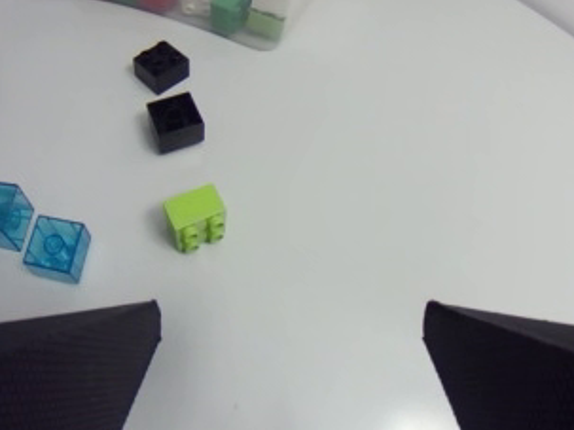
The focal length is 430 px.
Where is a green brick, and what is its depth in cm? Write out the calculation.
Location: (194, 211)
Edge pixels: (169, 229), (224, 208)
Span in pixels = √((224 - 169)² + (229 - 208)²) = 59 px
Physical span ≈ 3.3 cm
Depth = focal length × physical span / span in pixels = 430 × 3.3 / 59 = 24.1 cm
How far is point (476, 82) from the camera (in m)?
0.386
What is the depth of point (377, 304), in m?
0.258
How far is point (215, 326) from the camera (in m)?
0.234
